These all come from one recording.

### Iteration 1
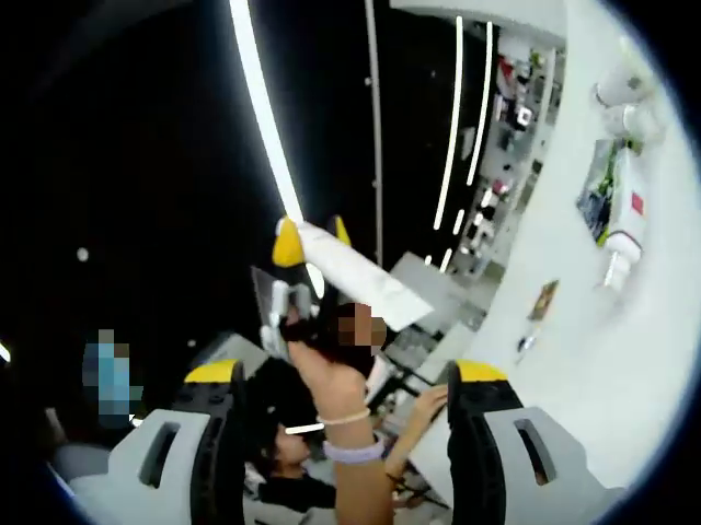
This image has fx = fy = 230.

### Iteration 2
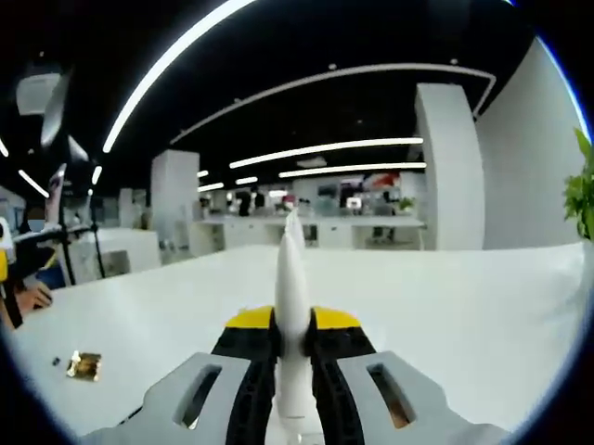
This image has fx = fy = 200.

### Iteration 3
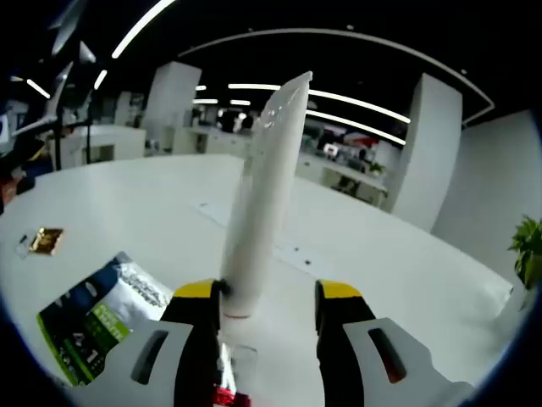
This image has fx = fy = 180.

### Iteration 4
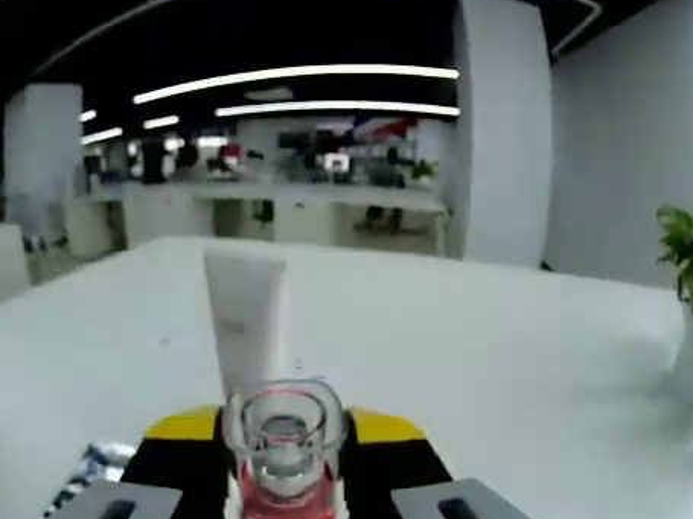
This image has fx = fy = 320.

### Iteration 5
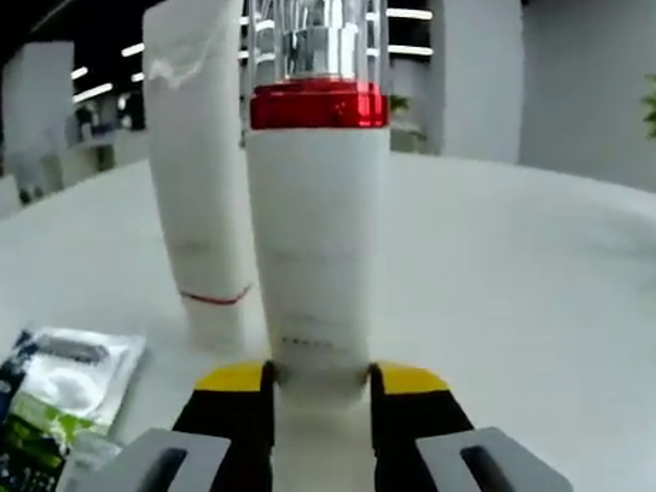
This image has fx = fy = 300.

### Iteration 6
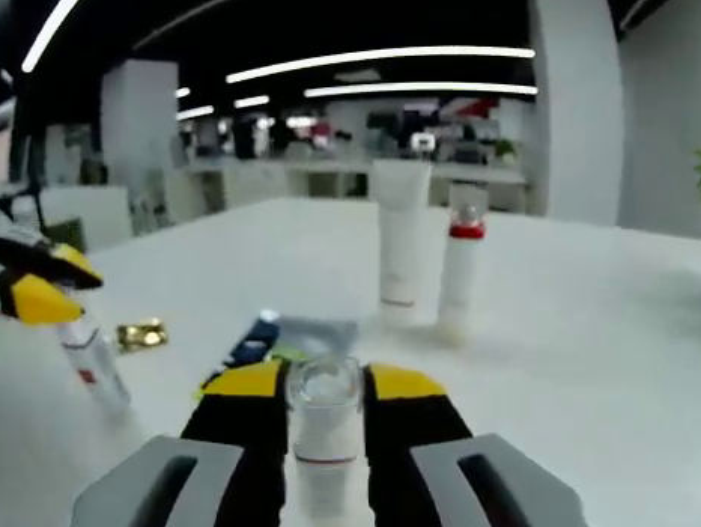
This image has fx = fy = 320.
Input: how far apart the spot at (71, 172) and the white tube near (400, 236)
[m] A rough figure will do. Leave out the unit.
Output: 5.5
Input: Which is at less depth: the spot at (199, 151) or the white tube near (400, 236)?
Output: white tube near (400, 236)
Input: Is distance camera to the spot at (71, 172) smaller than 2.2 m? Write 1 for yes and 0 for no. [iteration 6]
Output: 0
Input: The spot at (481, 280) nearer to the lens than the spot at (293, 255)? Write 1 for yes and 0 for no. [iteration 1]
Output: 0
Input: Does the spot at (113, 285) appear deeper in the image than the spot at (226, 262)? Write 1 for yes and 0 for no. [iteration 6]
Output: 0
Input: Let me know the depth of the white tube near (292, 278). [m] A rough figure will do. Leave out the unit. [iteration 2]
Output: 0.1
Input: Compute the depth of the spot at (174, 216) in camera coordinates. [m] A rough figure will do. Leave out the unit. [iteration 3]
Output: 0.3
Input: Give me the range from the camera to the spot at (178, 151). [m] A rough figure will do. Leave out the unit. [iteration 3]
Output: 3.3
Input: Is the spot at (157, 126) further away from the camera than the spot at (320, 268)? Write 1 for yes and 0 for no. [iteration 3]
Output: 1
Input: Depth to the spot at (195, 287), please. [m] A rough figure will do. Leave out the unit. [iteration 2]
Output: 0.5
